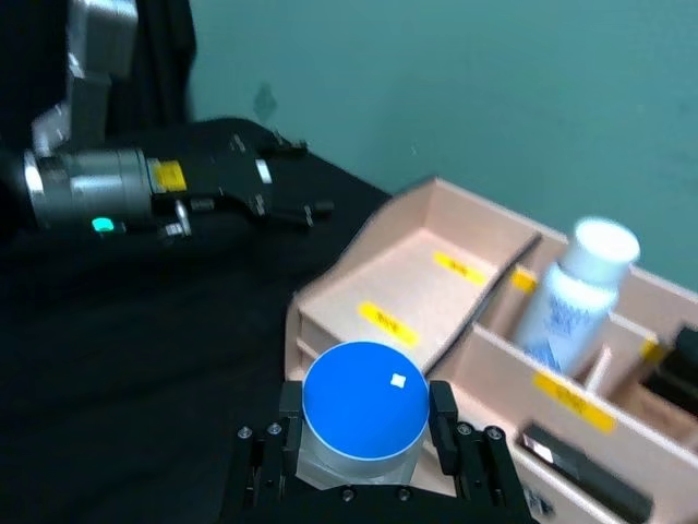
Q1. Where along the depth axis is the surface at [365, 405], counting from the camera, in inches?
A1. Estimated at 6.1 in.

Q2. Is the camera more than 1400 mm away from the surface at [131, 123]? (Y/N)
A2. N

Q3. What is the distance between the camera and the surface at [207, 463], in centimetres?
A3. Somewhere near 30.3 cm.

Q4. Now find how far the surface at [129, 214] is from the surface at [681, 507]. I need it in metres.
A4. Roughly 0.399 m in a straight line.

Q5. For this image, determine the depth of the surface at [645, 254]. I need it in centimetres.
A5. Around 45.6 cm.

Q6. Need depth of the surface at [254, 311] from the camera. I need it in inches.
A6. I'd estimate 16.8 in.

